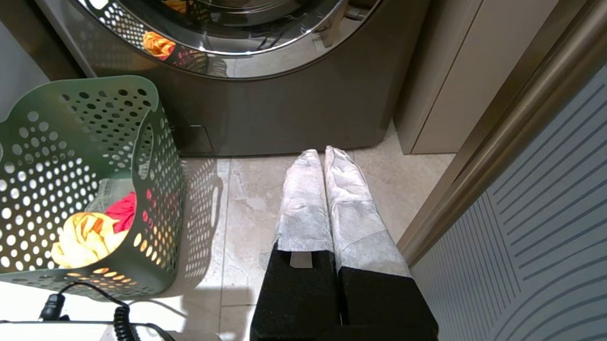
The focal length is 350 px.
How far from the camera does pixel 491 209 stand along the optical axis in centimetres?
41.9

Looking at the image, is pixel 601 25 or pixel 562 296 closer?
pixel 601 25

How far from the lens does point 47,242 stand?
680mm

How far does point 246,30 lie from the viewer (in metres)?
0.647

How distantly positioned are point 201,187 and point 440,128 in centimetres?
61.6

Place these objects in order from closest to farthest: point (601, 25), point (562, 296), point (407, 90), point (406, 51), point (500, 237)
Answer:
point (601, 25), point (562, 296), point (500, 237), point (406, 51), point (407, 90)

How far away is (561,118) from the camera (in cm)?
29.9

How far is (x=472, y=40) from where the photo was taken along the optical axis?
62.8cm

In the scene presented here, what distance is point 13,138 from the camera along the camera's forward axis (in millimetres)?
619

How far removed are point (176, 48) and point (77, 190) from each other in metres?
0.426

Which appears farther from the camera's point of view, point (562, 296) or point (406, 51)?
point (406, 51)

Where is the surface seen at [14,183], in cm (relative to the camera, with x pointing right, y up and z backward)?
(-52.7, -2.5, -61.5)

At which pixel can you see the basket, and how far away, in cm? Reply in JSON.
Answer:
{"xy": [57, 183], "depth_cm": 71.5}

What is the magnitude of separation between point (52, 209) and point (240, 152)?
43.3cm

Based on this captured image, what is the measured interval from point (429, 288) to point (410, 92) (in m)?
0.454

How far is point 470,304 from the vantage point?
0.499 m

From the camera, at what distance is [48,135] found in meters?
0.696

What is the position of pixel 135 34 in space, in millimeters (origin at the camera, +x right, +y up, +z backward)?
(-288, 235, -588)
